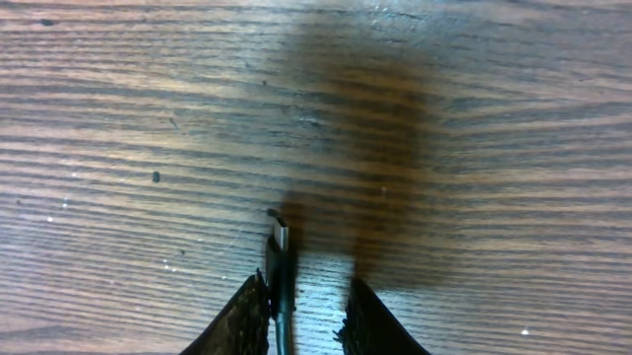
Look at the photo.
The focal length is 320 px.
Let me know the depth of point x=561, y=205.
roughly 8 cm
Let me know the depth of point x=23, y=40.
roughly 9 cm
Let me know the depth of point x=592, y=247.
roughly 9 cm
